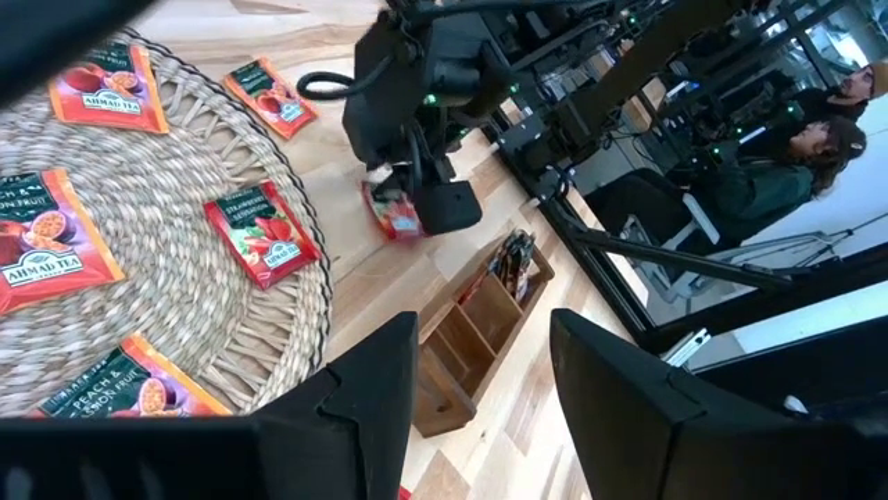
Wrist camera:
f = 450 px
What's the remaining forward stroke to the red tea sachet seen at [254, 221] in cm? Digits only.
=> 23.2
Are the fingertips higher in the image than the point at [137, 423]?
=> yes
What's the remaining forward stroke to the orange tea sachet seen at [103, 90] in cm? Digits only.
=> 22.8
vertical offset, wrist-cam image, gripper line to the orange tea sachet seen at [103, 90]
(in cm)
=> up 5.7
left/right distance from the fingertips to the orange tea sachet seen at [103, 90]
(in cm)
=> left 24.7
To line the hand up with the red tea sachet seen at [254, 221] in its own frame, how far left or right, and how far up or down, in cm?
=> left 15.7, then down 3.8
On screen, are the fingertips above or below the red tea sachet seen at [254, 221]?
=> below
